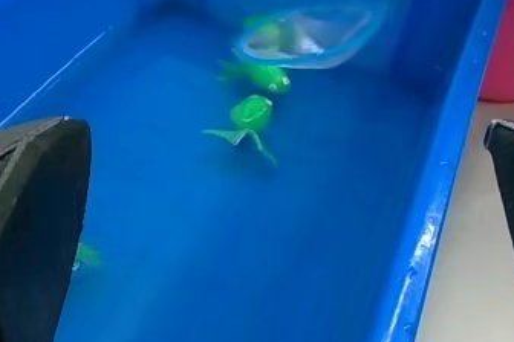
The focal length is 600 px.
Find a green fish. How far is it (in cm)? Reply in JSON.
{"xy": [92, 258], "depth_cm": 21.5}
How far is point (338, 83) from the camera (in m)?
0.30
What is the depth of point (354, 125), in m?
0.28
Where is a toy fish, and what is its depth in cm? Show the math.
Position in the image: (271, 80)
Edges: (222, 74), (289, 81)
Apparent size = √((289 − 222)² + (81 − 74)²) = 67 px
Real size ≈ 3.4 cm
Distance from the camera = focal length × real size / apparent size = 600 × 3.4 / 67 = 30.4 cm
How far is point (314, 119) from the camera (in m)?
0.28
